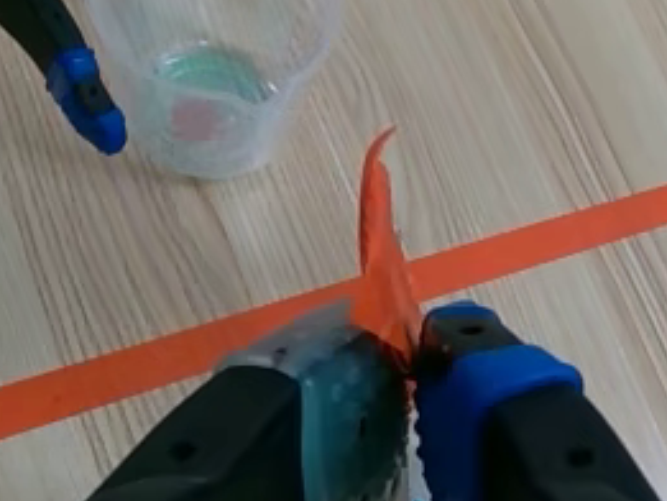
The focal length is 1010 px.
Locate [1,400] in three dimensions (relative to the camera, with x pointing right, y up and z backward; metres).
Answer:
(-0.126, -0.058, -0.408)

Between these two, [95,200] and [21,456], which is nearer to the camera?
[21,456]

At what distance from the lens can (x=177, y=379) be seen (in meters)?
0.421

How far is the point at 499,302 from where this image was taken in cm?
45.6

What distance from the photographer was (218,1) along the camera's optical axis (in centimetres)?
47.1

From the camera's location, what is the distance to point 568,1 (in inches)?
20.76

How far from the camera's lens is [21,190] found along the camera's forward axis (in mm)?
442

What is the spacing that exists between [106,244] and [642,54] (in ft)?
0.949

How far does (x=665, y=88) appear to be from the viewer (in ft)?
1.696

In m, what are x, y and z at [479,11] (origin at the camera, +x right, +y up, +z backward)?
(0.075, 0.122, -0.516)

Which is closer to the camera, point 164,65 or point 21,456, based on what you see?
point 21,456

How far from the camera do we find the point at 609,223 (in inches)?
18.93

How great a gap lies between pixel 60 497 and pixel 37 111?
0.166 metres

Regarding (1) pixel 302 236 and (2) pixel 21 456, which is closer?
(2) pixel 21 456

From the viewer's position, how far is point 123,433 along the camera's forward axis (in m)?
0.410

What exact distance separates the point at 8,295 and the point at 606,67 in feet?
1.008

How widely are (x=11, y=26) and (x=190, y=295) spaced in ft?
0.483
